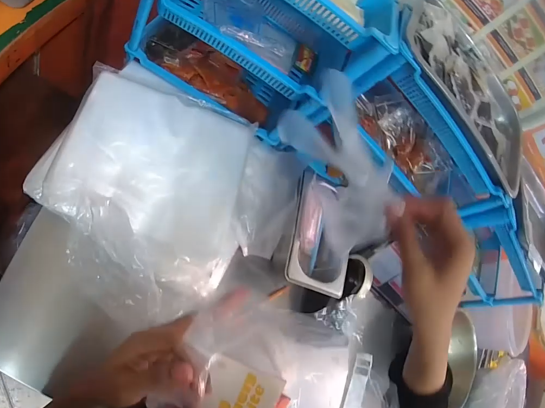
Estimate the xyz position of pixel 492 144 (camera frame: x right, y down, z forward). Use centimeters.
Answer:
(36.1, -10.7, 44.9)

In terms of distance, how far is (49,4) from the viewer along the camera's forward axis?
17.66 inches

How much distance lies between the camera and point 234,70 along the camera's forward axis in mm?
610

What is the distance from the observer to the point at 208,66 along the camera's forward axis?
0.568 metres

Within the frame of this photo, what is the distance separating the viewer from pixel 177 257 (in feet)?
1.433

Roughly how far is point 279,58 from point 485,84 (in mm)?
350

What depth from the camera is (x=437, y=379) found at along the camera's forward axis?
23.5cm

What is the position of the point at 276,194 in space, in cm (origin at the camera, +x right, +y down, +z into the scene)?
(0.7, -1.5, 52.5)

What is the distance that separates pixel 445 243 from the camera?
0.208m

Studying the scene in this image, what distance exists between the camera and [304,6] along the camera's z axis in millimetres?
346

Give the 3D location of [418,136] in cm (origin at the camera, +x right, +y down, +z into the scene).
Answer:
(29.0, -13.5, 60.1)

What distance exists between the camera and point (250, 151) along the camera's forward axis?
1.716ft

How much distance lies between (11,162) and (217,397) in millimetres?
1160

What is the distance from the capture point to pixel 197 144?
47.4cm
